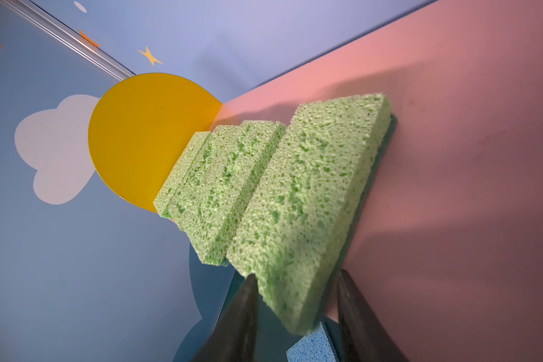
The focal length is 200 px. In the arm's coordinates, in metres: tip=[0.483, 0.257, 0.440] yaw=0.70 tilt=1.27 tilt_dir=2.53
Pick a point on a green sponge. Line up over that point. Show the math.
Green sponge: at (292, 230)
Spot straight below the gripper: (298, 285)
Offset right in the picture: about -0.001 m
Offset up in the picture: about 0.025 m
Picture right, in the arm's axes = (cos(yaw), sin(yaw)) = (cos(0.70), sin(0.70)) = (0.765, 0.644)
Picture up, in the arm's axes = (-sin(yaw), cos(yaw)) = (-0.644, 0.765)
Move = offset right * picture right + offset up * picture up = -0.001 * (0.765, 0.644) + 0.025 * (-0.644, 0.765) = (-0.017, 0.018) m
New position = tip + move = (0.483, 0.257) + (-0.017, 0.018) = (0.466, 0.275) m
Distance to move = sqrt((-0.017)^2 + 0.018^2) = 0.025 m
Lined up already (within 0.02 m)? 0.025 >= 0.02, so no
